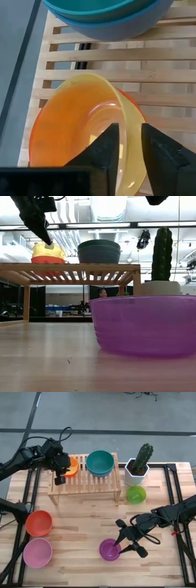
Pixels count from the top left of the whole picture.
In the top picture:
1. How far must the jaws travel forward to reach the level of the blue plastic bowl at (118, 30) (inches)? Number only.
3
